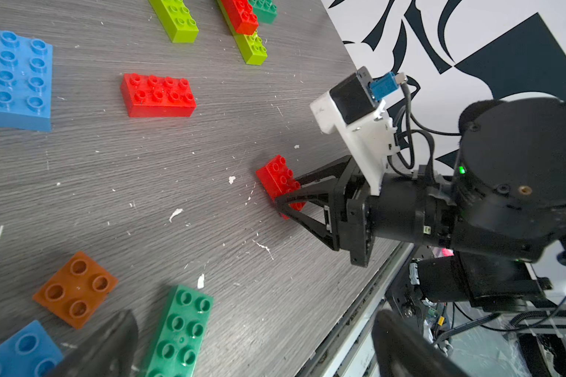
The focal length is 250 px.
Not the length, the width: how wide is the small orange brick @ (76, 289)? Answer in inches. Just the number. 1.2
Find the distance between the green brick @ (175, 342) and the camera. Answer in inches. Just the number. 6.7
